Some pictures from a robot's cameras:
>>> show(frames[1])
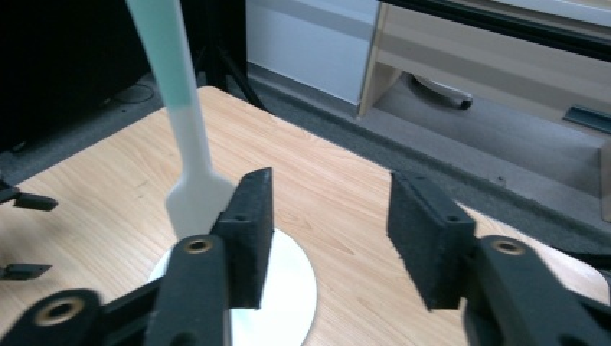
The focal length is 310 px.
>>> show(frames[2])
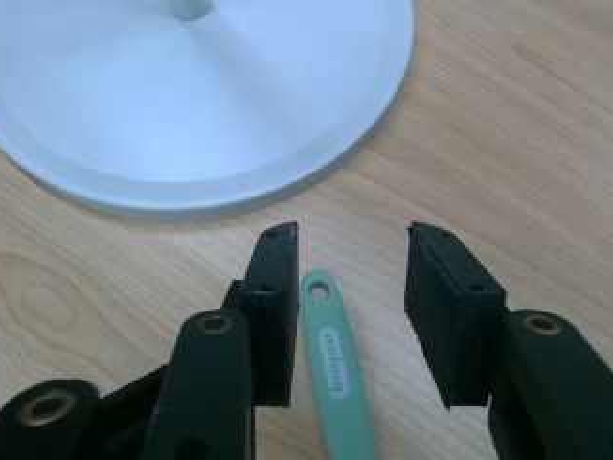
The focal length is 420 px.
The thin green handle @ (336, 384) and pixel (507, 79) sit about 16 cm from each other.
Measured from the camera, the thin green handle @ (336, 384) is 14 cm away.
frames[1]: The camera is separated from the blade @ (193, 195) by 15 cm.
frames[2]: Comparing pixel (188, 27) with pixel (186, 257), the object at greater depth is pixel (188, 27).
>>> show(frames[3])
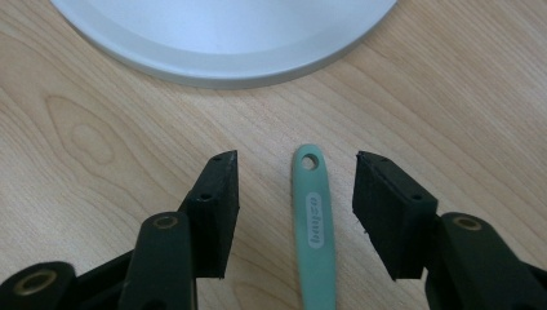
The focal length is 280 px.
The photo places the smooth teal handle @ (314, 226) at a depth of 12 cm.
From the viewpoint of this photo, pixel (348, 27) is 13 cm away.
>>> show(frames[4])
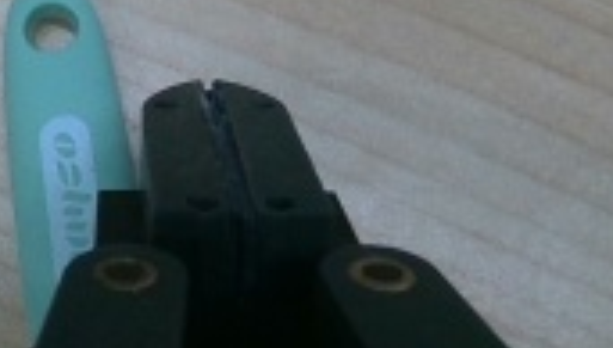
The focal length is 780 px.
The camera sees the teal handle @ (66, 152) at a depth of 11 cm.
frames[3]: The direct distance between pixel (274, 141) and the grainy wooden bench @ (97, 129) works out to 8 cm.
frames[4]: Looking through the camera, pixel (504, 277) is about 12 cm away.
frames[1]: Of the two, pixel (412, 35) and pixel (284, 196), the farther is pixel (412, 35).
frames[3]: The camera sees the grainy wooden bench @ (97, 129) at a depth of 13 cm.
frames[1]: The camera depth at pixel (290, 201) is 50 cm.
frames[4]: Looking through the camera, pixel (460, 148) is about 12 cm away.
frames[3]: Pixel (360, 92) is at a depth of 14 cm.
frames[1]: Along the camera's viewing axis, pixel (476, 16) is 85 cm out.
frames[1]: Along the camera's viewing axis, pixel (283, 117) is 167 cm out.
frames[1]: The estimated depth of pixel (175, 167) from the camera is 53 cm.
